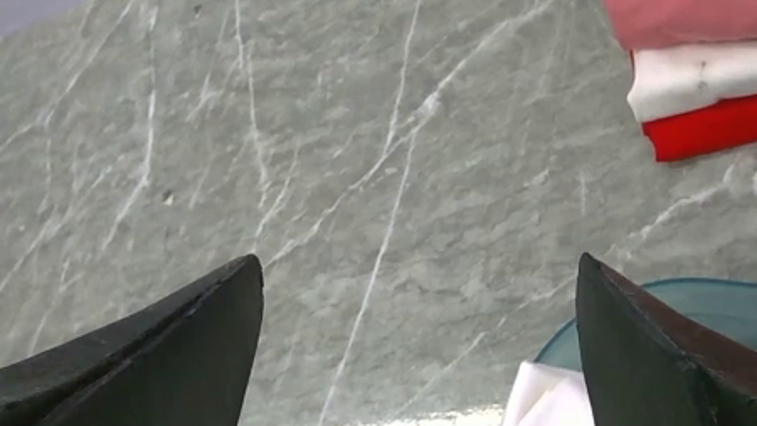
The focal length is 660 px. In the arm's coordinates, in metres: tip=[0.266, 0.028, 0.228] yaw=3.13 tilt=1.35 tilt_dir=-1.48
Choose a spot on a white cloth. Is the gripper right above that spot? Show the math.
White cloth: pixel (682, 78)
Where the gripper would land: (570, 376)
Offset right in the picture: about 0.059 m
Offset up in the picture: about 0.156 m
Picture right, in the arm's axes = (cos(yaw), sin(yaw)) = (cos(3.13), sin(3.13)) = (-1.000, 0.012)
Picture up, in the arm's axes = (-sin(yaw), cos(yaw)) = (-0.012, -1.000)
Move = offset right * picture right + offset up * picture up = 0.059 * (-1.000, 0.012) + 0.156 * (-0.012, -1.000) = (-0.061, -0.155) m
Goal = tip + move = (0.266, 0.028) + (-0.061, -0.155) = (0.205, -0.127) m
Length of the move = sqrt((-0.061)^2 + (-0.155)^2) = 0.167 m
Lined up (within 0.02 m)? 0.167 >= 0.02, so no
